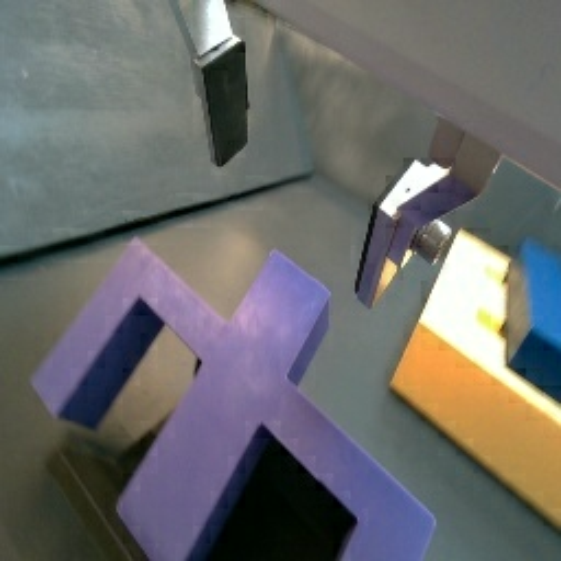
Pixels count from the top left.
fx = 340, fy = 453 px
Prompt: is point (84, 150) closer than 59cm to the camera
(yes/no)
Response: Yes

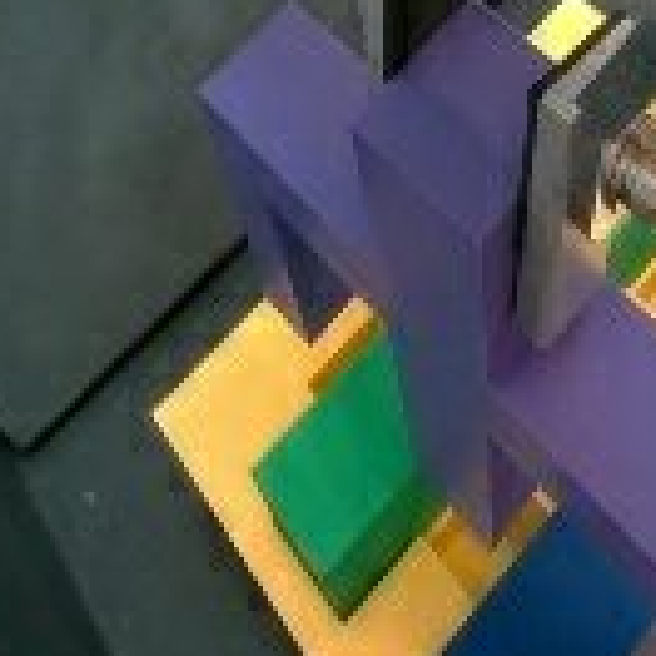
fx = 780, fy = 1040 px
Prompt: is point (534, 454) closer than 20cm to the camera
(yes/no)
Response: Yes

